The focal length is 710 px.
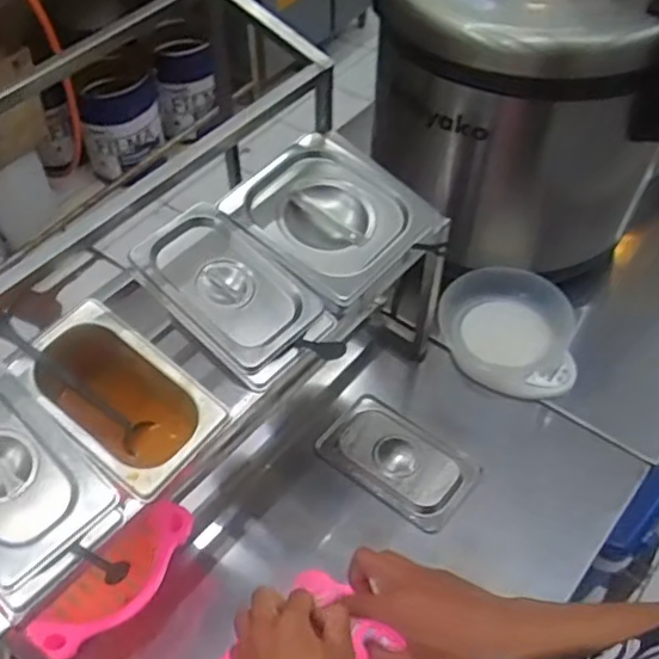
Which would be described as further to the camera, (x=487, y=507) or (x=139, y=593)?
(x=487, y=507)

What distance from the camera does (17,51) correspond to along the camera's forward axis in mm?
1931

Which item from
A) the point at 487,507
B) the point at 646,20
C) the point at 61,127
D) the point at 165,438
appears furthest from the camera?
the point at 61,127

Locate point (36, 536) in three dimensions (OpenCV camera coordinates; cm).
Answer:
(-22.8, 16.1, 52.6)

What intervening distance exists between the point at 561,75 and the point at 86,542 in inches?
25.13

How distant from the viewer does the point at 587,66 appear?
2.474 ft

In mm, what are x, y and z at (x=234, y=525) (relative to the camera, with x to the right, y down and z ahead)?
(-139, 286, 1011)

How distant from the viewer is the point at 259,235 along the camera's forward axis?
710 millimetres

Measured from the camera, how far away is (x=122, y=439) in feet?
2.05

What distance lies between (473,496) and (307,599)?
12.52 inches

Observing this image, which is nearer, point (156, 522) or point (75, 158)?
point (156, 522)

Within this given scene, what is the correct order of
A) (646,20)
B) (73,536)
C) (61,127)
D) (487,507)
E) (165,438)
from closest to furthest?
(73,536) < (165,438) < (646,20) < (487,507) < (61,127)

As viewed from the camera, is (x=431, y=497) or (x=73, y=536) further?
(x=431, y=497)

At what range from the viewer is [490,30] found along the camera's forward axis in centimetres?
76.3

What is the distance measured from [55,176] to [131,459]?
2055 mm

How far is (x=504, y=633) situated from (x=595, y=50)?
56.4 cm

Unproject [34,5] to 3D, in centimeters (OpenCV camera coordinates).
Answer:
(-74.8, -81.7, 177.7)

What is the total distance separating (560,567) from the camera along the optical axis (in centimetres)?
78.9

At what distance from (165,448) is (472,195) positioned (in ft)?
1.81

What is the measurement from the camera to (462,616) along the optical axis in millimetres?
528

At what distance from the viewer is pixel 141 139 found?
242.4 cm

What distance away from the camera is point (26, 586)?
512 mm

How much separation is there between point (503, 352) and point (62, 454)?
1.776 ft
